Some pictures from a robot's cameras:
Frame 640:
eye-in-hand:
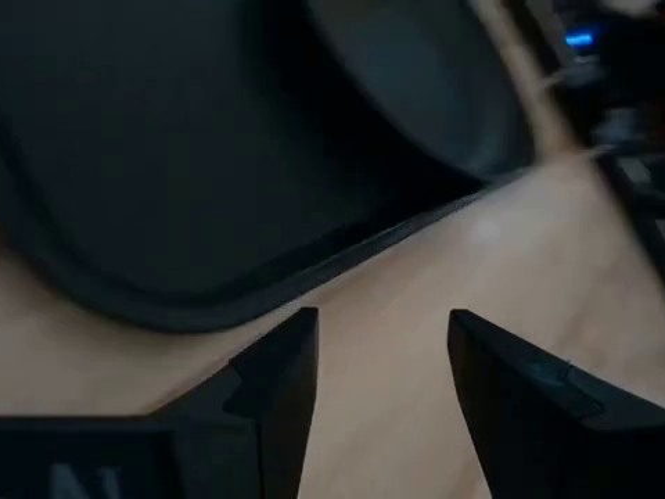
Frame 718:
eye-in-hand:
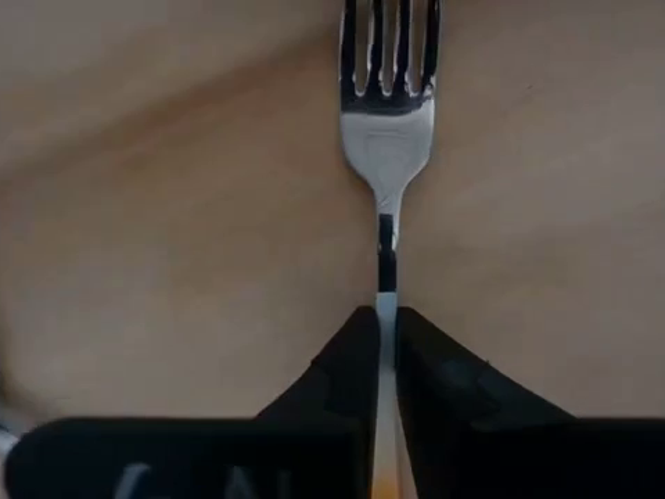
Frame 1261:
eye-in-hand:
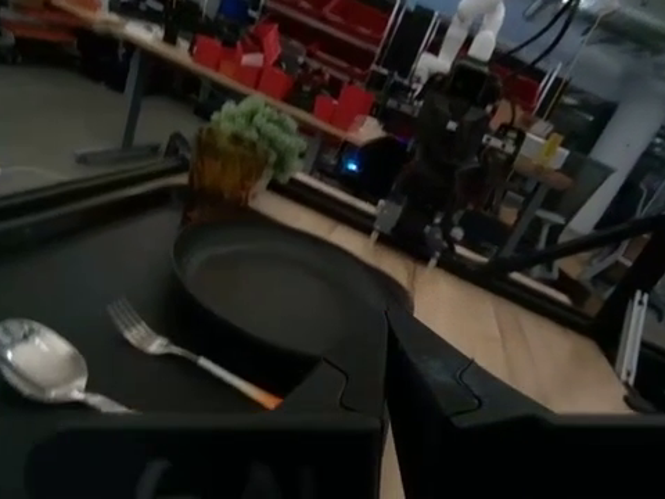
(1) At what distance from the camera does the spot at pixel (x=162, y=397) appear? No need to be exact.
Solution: ~12 in
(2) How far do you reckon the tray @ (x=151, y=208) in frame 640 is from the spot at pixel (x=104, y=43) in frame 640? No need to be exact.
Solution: ~3 in
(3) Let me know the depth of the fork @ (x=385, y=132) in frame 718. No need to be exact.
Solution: ~4 in
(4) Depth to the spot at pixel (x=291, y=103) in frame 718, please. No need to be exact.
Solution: ~4 in
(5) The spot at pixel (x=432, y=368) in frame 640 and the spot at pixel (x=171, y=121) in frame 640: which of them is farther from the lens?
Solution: the spot at pixel (x=432, y=368) in frame 640
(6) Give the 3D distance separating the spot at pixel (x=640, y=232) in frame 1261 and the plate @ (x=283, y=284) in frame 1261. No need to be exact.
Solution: ~22 in
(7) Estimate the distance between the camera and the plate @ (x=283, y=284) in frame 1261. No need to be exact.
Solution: ~20 in
